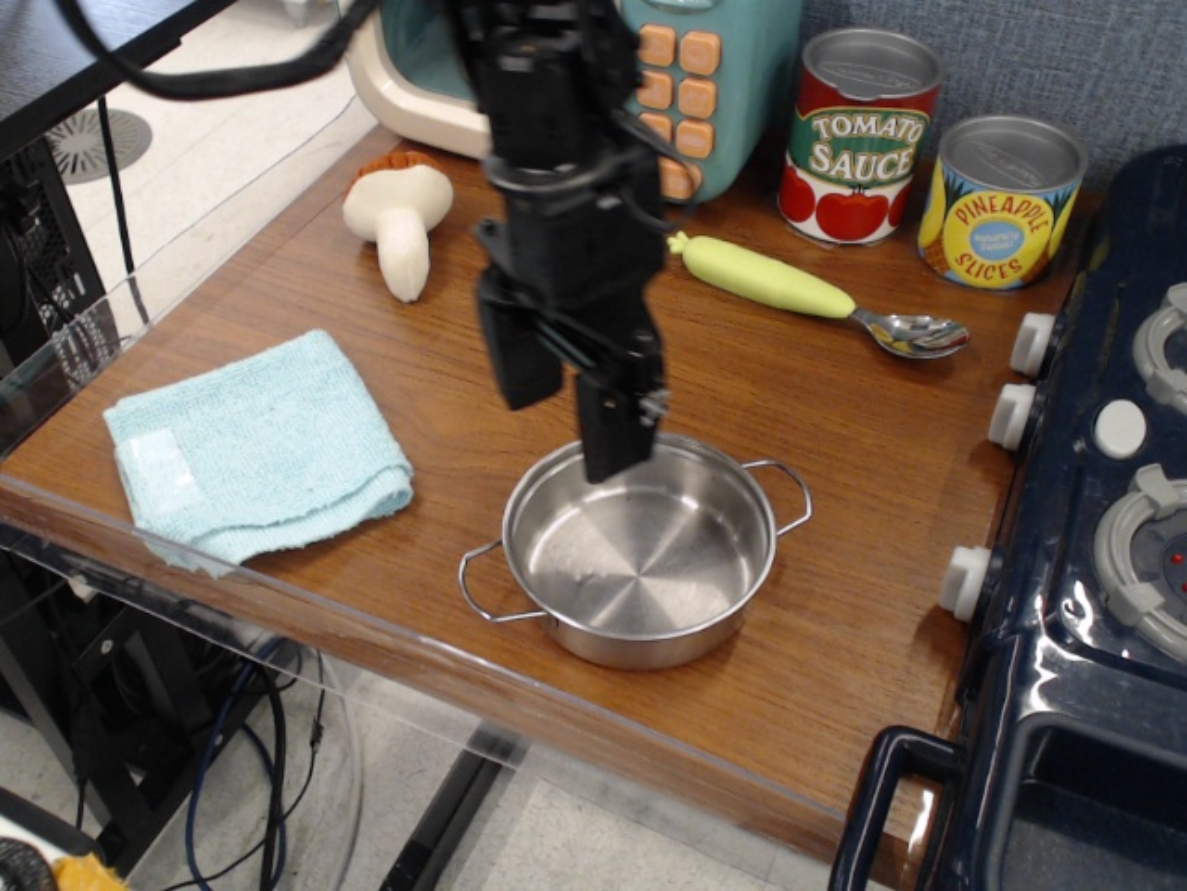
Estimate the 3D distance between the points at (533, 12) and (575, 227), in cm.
6.6
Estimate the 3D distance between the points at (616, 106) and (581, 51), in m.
0.020
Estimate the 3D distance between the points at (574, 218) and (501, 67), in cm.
5.0
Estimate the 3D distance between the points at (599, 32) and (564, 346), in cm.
10.8
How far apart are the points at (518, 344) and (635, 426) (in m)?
0.060
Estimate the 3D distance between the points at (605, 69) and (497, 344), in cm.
11.8
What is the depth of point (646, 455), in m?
0.397
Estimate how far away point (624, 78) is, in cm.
33.9
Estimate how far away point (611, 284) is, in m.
0.368
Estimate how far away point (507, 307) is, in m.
0.404
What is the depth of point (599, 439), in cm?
37.0
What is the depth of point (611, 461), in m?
0.379
